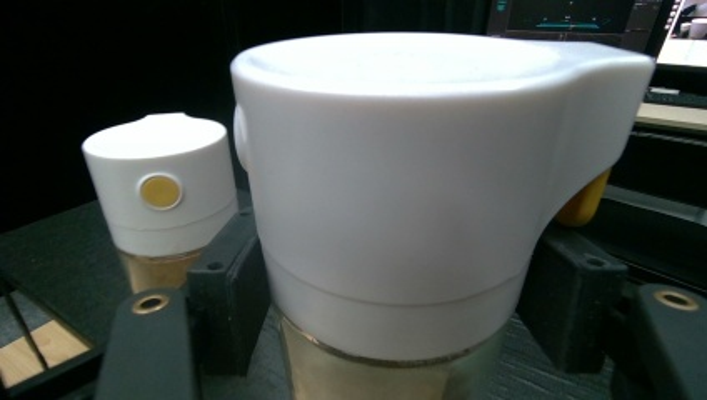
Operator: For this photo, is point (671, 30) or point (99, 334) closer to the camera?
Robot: Point (99, 334).
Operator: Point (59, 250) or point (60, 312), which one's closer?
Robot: Point (60, 312) is the nearer one.
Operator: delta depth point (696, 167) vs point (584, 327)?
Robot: Estimated 0.735 m.
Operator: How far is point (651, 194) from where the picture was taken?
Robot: About 0.896 m from the camera.
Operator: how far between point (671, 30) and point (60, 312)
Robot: I'd say 1.838 m.
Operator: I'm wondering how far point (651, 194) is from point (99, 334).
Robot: 1.131 m
